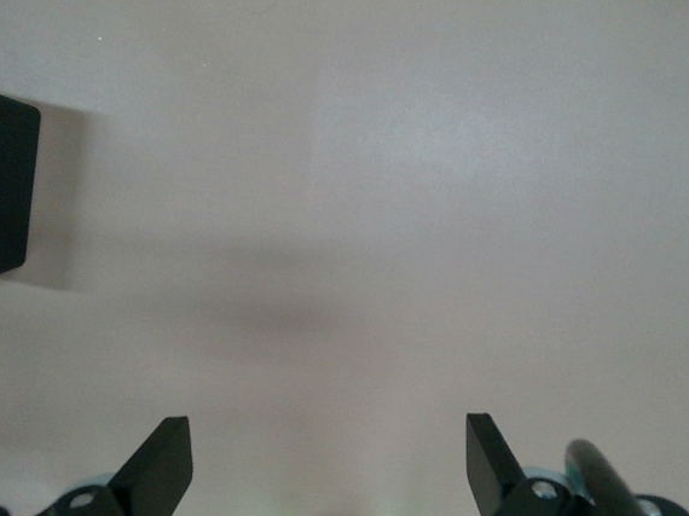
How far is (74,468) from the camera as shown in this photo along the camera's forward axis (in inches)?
28.43

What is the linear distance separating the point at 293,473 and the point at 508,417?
0.331 meters

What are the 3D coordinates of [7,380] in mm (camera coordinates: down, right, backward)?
(180, -497, -704)

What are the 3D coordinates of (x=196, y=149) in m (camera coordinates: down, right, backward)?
(-0.147, -0.200, -0.636)

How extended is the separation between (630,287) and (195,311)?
615 mm

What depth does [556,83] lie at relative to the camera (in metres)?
0.601

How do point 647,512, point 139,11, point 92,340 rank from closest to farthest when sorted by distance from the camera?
point 647,512, point 139,11, point 92,340

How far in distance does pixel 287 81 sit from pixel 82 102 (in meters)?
0.278

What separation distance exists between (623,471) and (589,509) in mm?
734

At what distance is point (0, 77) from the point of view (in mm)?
633

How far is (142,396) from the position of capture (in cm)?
69.9

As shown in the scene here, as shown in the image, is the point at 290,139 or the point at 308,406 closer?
the point at 290,139

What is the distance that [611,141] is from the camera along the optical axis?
1.998 ft

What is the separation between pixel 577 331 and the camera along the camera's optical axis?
2.142 feet

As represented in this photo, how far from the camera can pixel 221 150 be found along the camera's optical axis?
63.5 centimetres

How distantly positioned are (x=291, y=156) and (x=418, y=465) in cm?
48.8

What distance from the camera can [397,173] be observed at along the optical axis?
0.629 meters

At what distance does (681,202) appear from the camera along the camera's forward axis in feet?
2.025

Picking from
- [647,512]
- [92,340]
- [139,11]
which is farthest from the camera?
[92,340]

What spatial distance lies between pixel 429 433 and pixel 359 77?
513 mm

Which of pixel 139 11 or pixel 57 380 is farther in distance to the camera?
pixel 57 380

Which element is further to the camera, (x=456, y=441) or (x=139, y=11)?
(x=456, y=441)

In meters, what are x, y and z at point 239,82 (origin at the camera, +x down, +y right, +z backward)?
(-0.232, -0.138, -0.619)
